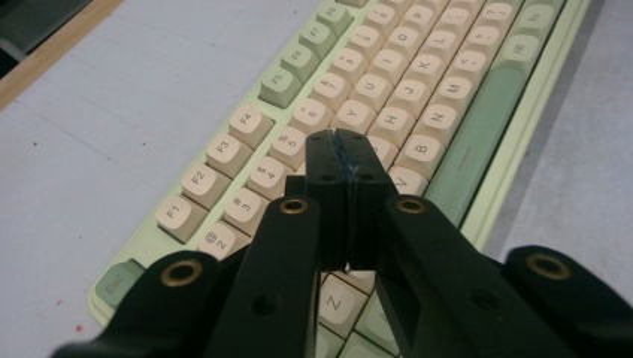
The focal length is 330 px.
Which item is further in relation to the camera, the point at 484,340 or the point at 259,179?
the point at 259,179

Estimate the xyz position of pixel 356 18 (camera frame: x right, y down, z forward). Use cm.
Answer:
(2.4, -9.7, 19.5)

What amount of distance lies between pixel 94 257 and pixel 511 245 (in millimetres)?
226

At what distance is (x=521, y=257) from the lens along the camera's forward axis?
0.208 feet

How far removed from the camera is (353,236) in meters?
0.088

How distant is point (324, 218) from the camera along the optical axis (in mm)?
87

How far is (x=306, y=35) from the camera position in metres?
0.183

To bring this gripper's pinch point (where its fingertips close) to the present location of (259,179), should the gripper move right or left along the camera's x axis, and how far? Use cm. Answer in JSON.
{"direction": "left", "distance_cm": 3.1}

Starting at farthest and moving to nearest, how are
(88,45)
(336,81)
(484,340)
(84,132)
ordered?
(88,45) → (84,132) → (336,81) → (484,340)

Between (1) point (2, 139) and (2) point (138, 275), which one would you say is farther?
(1) point (2, 139)

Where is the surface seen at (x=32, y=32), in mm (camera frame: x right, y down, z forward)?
(-1086, -563, 1230)

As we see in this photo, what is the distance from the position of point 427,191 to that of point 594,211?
7.7cm

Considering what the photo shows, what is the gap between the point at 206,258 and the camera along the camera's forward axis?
65 millimetres

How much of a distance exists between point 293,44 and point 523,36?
11.9cm

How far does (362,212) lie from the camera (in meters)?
0.086

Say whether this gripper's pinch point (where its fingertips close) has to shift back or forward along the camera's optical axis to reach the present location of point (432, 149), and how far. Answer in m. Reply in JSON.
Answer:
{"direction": "forward", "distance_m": 0.035}

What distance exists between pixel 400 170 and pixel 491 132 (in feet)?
0.145

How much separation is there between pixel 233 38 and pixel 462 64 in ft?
0.602

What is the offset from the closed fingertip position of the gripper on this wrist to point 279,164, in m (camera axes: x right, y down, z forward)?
(-0.022, -0.002, 0.044)

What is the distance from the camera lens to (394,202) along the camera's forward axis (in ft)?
0.265

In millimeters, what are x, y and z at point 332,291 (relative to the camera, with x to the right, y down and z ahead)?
(6, 43, 124)

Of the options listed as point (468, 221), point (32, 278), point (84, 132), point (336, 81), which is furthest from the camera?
point (84, 132)

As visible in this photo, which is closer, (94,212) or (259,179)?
(259,179)

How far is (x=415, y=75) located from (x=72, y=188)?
23.6cm

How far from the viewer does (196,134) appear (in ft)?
0.728

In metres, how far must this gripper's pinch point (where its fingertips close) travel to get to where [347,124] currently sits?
0.056

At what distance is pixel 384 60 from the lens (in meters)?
0.171
